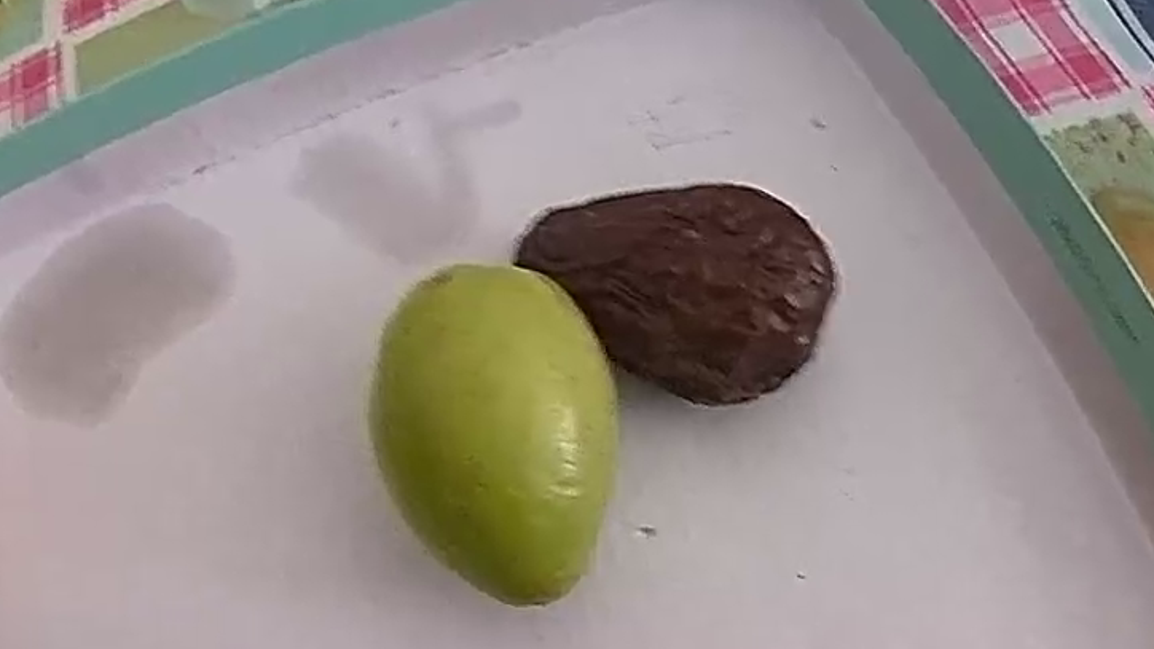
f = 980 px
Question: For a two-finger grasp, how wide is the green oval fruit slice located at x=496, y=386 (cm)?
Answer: 3.6 cm

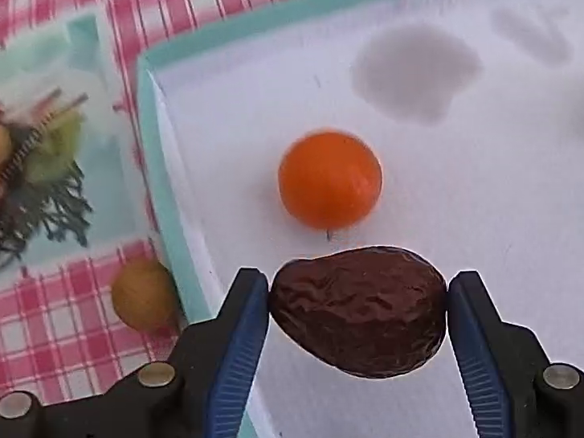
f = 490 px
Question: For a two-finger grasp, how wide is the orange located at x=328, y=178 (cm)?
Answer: 3.5 cm

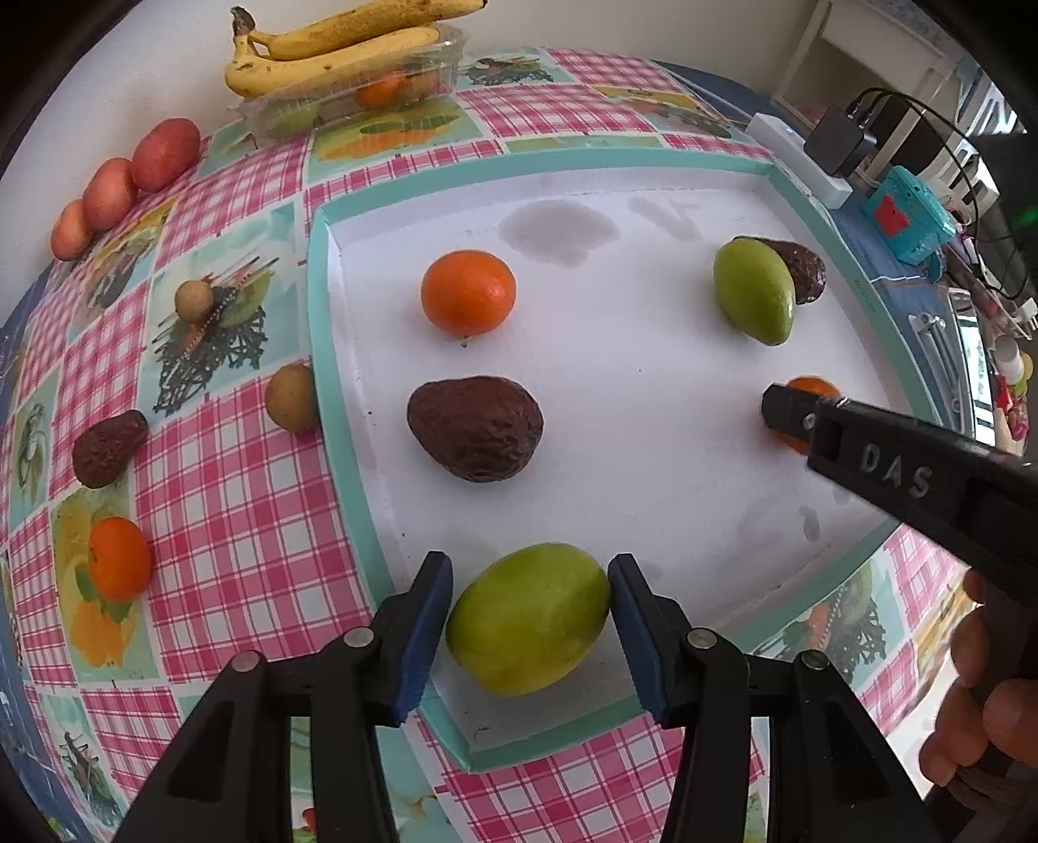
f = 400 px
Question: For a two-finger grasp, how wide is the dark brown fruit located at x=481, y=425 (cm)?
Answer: 4.1 cm

